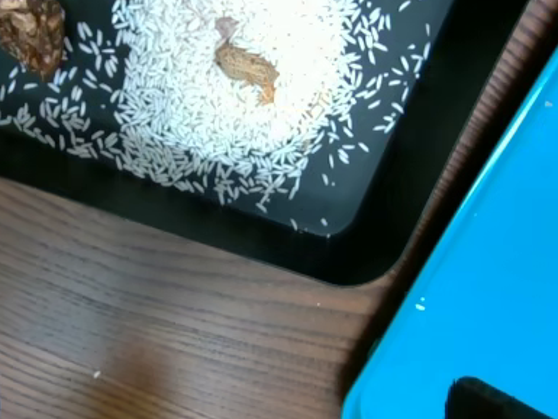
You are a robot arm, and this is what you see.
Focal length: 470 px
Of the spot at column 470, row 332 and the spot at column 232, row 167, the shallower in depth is the spot at column 232, row 167.
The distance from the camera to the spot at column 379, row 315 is 10.5 inches.
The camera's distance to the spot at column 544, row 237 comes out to 10.4 inches.
